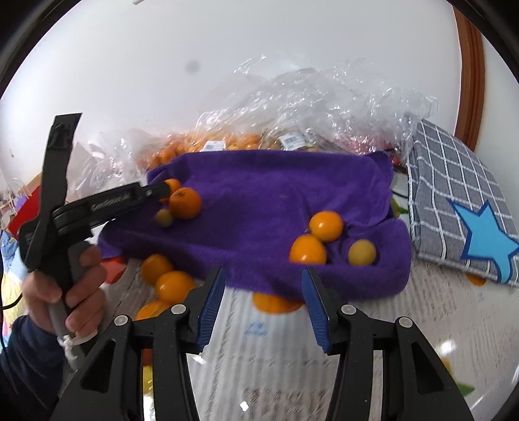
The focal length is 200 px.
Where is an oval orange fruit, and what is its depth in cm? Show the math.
Position in the image: (307, 250)
Endpoints: (290, 248), (325, 250)
Size in pixels = √((325 - 290)² + (250 - 248)²) = 35 px
Actual size ≈ 3.0 cm
Depth = focal length · actual size / size in pixels = 200 · 3.0 / 35 = 17.1 cm
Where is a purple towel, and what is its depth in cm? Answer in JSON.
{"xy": [260, 198], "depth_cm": 26.3}
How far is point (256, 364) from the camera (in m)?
0.120
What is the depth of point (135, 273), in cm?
19.2
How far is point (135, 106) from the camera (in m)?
0.415
